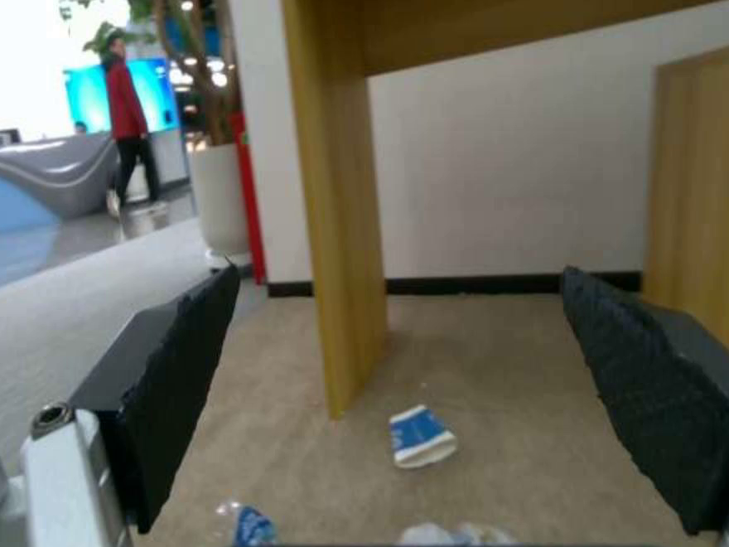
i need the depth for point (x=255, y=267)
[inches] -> Approximately 70.1 inches.
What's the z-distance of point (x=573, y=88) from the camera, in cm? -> Maybe 114.9 centimeters.
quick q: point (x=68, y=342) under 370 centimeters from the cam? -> yes
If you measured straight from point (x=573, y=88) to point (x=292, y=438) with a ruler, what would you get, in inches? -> About 41.6 inches, straight-line.
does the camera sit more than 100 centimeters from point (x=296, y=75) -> no
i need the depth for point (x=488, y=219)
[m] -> It's 1.291 meters away.
